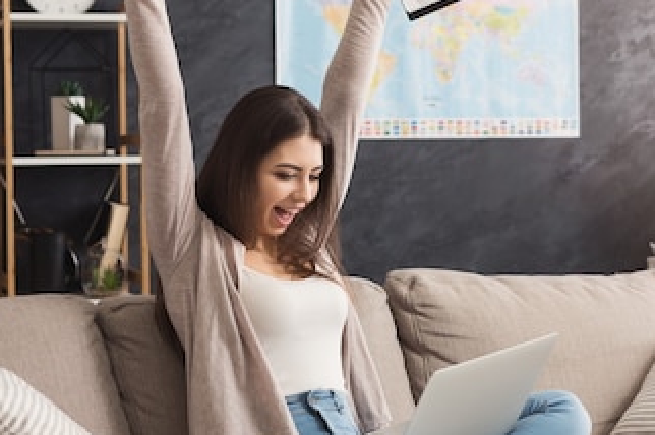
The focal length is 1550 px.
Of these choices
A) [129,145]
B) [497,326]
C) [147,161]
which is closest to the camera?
[147,161]

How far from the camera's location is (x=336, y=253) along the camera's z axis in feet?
10.3

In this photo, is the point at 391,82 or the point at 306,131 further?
the point at 391,82

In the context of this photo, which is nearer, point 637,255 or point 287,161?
point 287,161

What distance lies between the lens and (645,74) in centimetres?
470

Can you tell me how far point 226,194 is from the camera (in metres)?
2.96

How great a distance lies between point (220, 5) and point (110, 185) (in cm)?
58

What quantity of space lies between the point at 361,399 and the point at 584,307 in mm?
715

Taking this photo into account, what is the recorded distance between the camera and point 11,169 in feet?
12.8

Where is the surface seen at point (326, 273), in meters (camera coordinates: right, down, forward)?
(0.00, 0.11, 3.04)

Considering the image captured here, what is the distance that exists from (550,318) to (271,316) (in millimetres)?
814

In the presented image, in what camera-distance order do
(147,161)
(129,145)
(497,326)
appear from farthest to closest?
(129,145)
(497,326)
(147,161)

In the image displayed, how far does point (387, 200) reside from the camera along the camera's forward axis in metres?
4.46

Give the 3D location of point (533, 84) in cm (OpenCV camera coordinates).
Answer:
(61, -40, 457)

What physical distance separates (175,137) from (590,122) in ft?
6.91

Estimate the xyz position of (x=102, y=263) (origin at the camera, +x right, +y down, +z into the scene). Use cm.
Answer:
(-57, 12, 400)

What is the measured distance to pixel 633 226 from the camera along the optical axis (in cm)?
470

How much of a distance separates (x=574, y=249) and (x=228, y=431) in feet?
6.91

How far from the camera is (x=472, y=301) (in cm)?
340

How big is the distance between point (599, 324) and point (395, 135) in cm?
116

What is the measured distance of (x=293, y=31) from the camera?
435 cm

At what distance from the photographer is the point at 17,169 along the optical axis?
417cm

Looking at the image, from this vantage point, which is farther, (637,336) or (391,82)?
(391,82)
